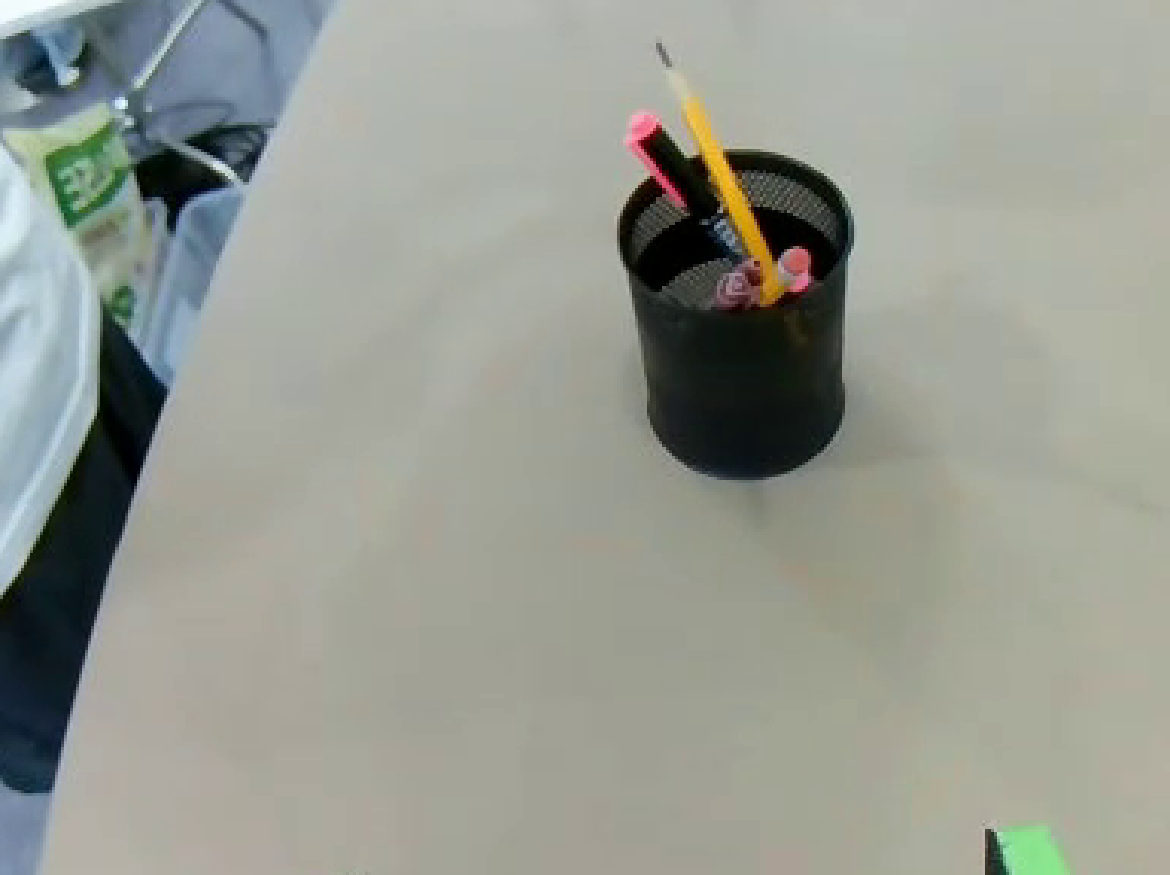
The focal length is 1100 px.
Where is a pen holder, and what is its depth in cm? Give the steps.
Pixel: (746, 384)
Endpoints: (640, 333), (843, 297)
Apparent size = √((843 − 640)² + (333 − 297)²) = 206 px
Real size ≈ 7.2 cm
Distance from the camera = focal length × real size ÷ apparent size = 1100 × 7.2 ÷ 206 = 38.4 cm
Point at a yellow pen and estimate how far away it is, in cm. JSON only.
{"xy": [727, 195], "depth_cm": 35.9}
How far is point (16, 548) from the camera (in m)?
0.585
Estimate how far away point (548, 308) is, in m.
0.495
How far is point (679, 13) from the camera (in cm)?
59.8
